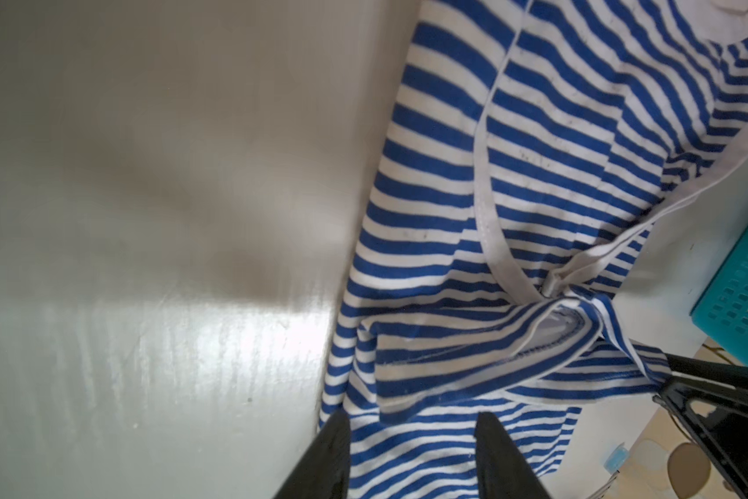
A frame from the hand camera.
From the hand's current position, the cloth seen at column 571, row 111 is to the right.
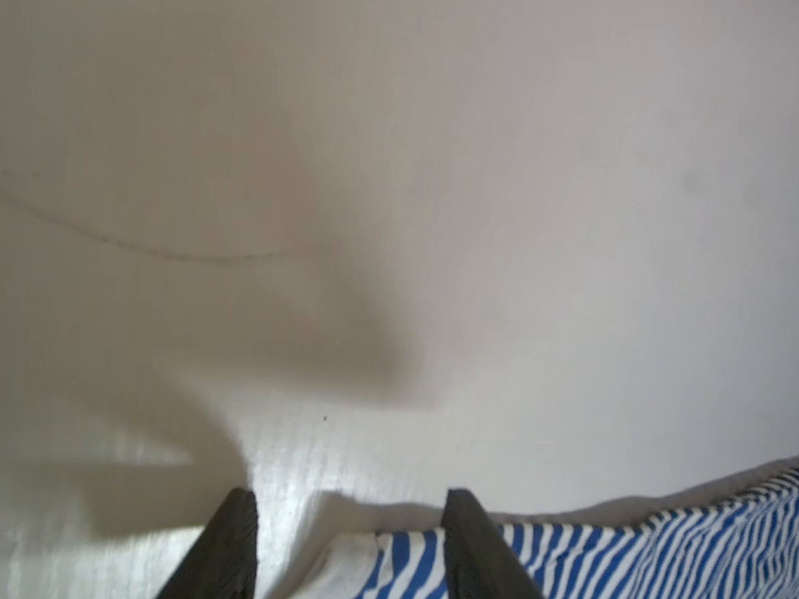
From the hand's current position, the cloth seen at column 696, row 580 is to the right.
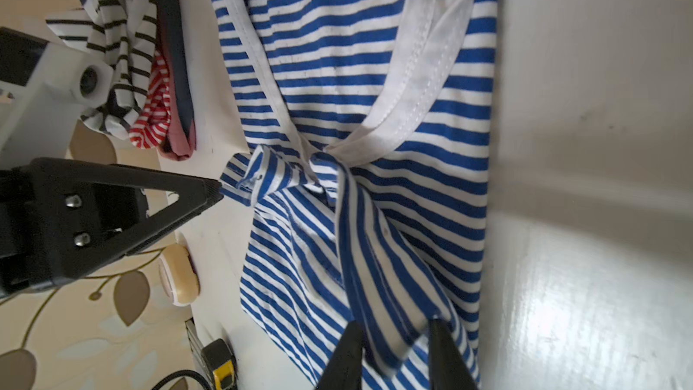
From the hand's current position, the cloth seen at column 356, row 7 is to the left.
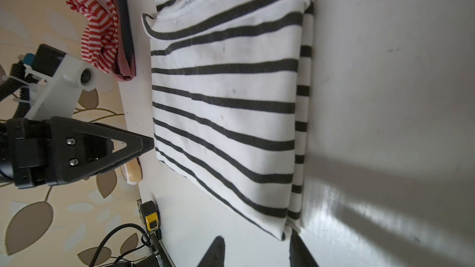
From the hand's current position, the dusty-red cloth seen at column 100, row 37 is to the left.
